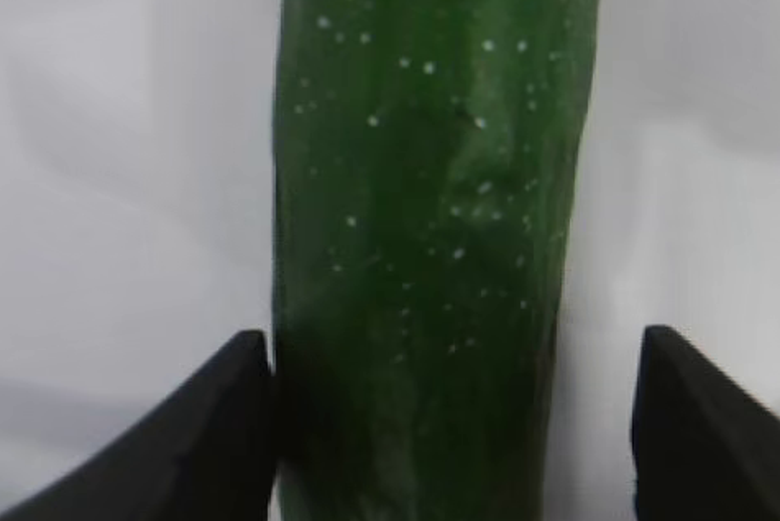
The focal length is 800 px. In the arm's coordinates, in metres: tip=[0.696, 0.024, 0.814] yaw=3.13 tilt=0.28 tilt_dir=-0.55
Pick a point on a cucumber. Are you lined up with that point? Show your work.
Cucumber: at (431, 229)
Going straight down, the gripper lands at: (450, 384)
Gap right in the image: about 0.001 m
Gap up in the image: about 0.028 m
Image right, in the arm's axes = (cos(yaw), sin(yaw)) = (cos(3.13), sin(3.13)) = (-1.000, 0.012)
Image up, in the arm's axes = (-sin(yaw), cos(yaw)) = (-0.012, -1.000)
Move = gap right * image right + gap up * image up = 0.001 * (-1.000, 0.012) + 0.028 * (-0.012, -1.000) = (-0.001, -0.028) m
Goal = tip + move = (0.696, 0.024) + (-0.001, -0.028) = (0.695, -0.004) m
Length of the move = sqrt((-0.001)^2 + (-0.028)^2) = 0.028 m
Lined up (within 0.02 m)? 0.028 >= 0.02, so no
